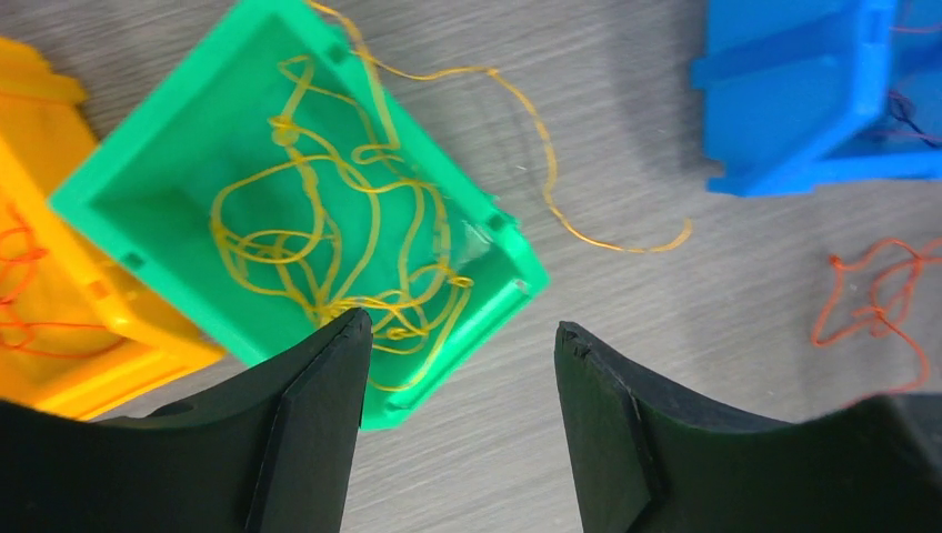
Would panning the wrist camera slightly right bring the orange bin at (x=99, y=341) nearer the image centre? -> no
Would turning the camera left swing it toward or away from the blue bin at (x=819, y=69)? -> away from
